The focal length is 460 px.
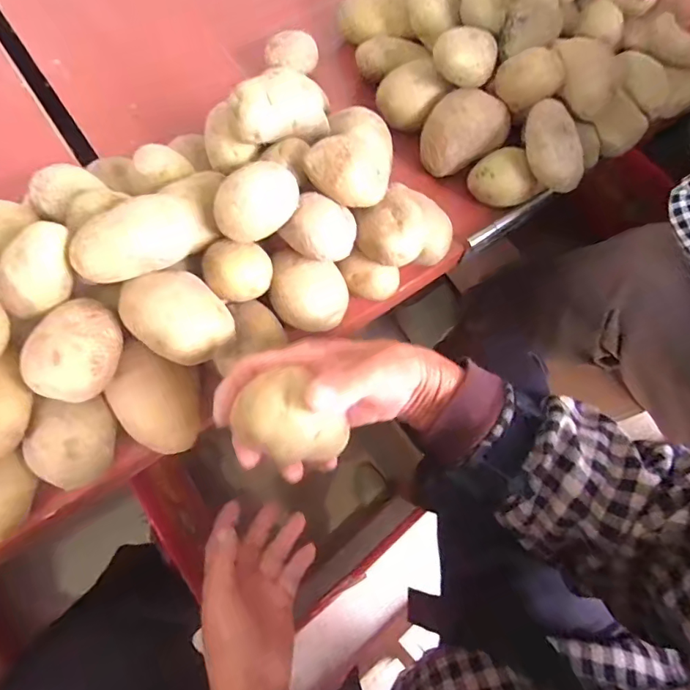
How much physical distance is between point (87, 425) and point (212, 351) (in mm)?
97

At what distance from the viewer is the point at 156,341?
0.29m

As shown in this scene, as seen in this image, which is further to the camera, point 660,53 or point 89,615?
point 660,53

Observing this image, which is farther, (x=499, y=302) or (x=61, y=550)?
(x=61, y=550)

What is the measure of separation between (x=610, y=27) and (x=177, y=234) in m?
0.47

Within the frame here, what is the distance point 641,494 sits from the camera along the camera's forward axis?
0.28 meters

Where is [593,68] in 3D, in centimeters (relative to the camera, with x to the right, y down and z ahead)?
(21.1, -23.4, 39.3)

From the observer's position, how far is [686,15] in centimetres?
31.3

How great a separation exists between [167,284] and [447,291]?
526mm

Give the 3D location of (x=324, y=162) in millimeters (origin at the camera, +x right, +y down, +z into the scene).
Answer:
(-14, -126, 321)

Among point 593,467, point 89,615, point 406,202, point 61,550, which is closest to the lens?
point 593,467

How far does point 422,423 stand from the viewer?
0.32 m

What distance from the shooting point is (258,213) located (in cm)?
30.3

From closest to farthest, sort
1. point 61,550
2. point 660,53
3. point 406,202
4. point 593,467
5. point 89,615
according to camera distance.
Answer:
point 593,467, point 406,202, point 89,615, point 660,53, point 61,550

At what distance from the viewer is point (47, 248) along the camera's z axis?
0.940 ft

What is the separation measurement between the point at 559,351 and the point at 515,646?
0.922 ft

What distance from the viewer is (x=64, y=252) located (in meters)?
0.29

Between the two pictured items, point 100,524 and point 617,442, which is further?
point 100,524

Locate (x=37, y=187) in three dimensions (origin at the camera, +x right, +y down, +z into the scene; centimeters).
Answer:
(-22.0, -11.3, 33.3)

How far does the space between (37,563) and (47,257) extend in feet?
1.83

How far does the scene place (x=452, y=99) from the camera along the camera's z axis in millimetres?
413

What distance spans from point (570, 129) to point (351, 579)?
0.46m

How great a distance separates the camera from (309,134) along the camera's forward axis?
358 millimetres
